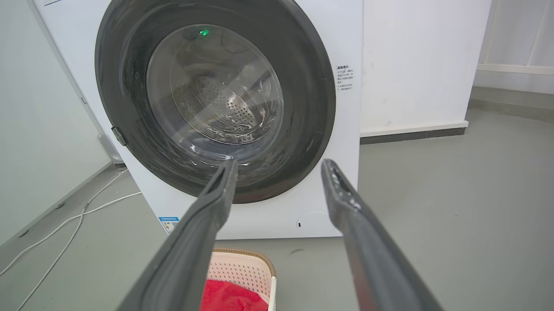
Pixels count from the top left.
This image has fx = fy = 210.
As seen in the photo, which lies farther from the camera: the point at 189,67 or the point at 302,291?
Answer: Looks like the point at 302,291.
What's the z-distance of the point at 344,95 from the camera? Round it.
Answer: I'd say 43 cm.
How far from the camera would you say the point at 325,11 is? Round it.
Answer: Its depth is about 36 cm.
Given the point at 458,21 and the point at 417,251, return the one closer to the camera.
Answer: The closer one is the point at 417,251.
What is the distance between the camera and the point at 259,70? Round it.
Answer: It's about 43 cm away.
